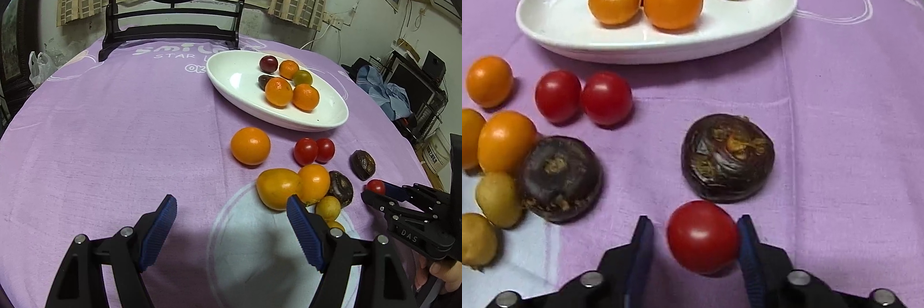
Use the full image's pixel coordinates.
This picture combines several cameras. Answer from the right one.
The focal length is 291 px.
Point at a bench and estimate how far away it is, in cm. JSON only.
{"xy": [888, 135], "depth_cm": 15.9}
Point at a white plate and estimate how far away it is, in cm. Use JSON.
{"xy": [557, 11], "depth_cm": 23.8}
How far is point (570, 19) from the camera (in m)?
0.232
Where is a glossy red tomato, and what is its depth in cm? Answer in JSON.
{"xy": [703, 236], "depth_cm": 10.5}
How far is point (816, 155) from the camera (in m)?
0.151
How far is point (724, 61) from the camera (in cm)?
20.2
